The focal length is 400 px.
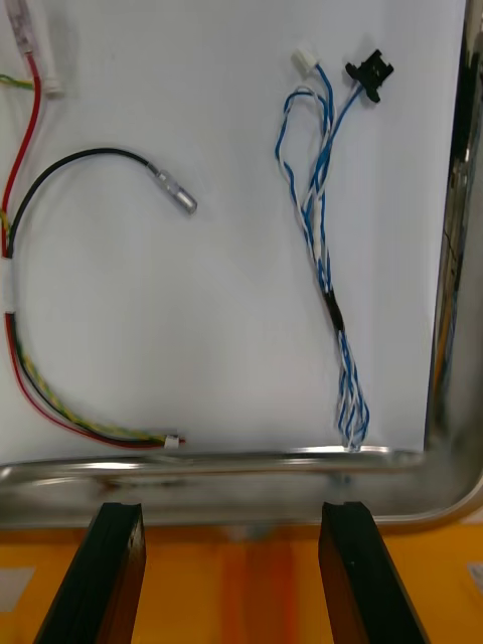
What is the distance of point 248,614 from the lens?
169 mm

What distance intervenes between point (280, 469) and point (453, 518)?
0.072m

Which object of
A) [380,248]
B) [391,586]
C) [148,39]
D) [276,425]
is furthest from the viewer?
[276,425]

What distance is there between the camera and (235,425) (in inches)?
7.11

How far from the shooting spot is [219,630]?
0.534 ft

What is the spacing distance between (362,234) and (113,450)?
147 mm

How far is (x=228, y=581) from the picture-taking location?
7.17 inches

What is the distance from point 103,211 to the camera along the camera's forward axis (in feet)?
0.481

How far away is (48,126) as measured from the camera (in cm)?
13.6

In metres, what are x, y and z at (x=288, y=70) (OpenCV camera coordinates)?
(0.018, -0.081, 0.128)

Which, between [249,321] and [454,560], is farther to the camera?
[454,560]

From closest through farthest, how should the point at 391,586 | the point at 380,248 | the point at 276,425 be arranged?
the point at 391,586, the point at 380,248, the point at 276,425

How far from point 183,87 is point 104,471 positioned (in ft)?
0.546

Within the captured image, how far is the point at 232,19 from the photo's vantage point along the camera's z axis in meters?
0.123

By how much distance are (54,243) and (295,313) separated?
3.83 inches

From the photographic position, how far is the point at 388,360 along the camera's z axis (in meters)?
0.166

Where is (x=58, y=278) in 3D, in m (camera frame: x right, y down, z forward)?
(-0.069, -0.017, 0.157)

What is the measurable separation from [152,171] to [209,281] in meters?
0.045

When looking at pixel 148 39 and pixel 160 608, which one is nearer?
pixel 148 39

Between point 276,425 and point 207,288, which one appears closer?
point 207,288

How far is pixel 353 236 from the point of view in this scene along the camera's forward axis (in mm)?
148

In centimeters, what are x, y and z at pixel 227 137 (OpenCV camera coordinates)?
(-0.2, -6.3, 13.6)

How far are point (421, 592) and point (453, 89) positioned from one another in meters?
0.196
